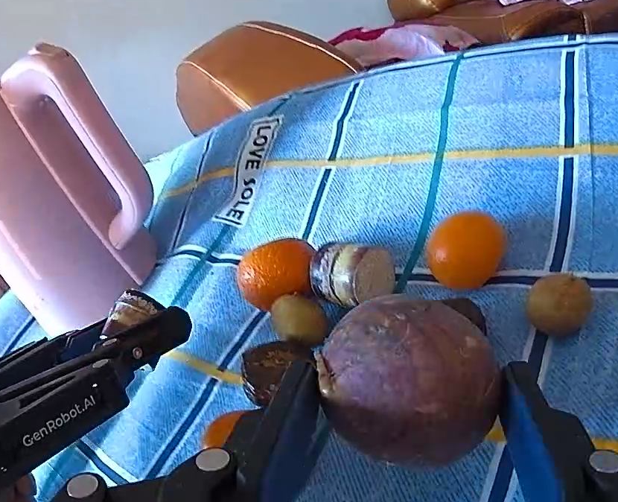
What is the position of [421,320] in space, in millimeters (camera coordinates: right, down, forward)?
(27, 17, 108)

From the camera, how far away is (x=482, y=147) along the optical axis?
0.25 metres

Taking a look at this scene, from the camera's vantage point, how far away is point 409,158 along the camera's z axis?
277 mm

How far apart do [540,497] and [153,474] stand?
7.77 inches

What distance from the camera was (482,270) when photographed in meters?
0.20

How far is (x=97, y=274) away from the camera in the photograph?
13.83 inches

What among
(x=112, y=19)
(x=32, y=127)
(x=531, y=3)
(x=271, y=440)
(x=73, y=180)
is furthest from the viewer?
(x=112, y=19)

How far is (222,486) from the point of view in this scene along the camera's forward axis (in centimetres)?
7.3

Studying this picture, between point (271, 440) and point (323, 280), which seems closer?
point (271, 440)

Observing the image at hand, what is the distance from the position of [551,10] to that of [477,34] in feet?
1.22

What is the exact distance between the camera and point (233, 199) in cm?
36.7

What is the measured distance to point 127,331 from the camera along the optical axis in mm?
188

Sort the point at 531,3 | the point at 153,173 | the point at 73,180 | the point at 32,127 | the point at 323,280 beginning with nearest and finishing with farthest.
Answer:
the point at 323,280 < the point at 32,127 < the point at 73,180 < the point at 153,173 < the point at 531,3

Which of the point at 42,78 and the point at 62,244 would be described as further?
the point at 62,244

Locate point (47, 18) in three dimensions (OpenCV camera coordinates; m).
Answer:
(-1.302, -1.058, 1.707)

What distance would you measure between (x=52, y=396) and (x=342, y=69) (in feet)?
3.28

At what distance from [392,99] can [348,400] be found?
9.69 inches

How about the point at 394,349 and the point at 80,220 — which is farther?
the point at 80,220

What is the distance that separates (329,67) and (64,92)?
0.84 m

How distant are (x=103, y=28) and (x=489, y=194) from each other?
218.9 cm

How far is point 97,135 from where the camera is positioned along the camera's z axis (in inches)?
11.56

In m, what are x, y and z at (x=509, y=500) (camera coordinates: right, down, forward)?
(0.063, 0.085, 0.126)

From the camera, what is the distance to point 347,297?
8.70 inches
